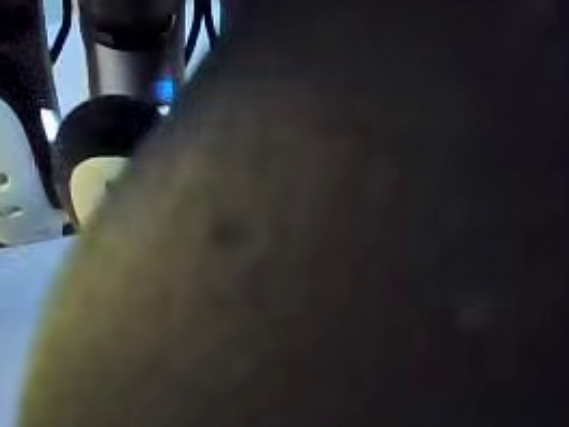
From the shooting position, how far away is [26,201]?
0.381 ft

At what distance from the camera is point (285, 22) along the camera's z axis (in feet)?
0.224

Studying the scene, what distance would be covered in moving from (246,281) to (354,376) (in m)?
0.014

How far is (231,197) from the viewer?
66 millimetres

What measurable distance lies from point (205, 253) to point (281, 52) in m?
0.021

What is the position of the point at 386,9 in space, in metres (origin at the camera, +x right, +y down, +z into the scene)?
(0.010, -0.019, 0.064)

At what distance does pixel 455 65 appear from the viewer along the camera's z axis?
0.060m

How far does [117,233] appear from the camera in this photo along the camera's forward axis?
0.232ft

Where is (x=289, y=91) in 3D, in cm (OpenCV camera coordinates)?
(0.0, -1.2, 6.5)

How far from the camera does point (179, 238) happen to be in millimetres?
68

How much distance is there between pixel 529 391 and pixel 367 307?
0.053 feet

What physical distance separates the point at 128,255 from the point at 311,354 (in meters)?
0.023

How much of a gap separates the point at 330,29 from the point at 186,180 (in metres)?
0.021

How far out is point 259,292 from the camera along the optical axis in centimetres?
6.4

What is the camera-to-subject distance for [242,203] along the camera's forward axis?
0.214 ft

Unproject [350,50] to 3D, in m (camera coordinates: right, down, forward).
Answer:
(0.006, -0.015, 0.065)

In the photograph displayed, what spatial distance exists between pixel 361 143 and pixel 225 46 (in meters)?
0.018

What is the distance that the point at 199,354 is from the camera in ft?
0.216
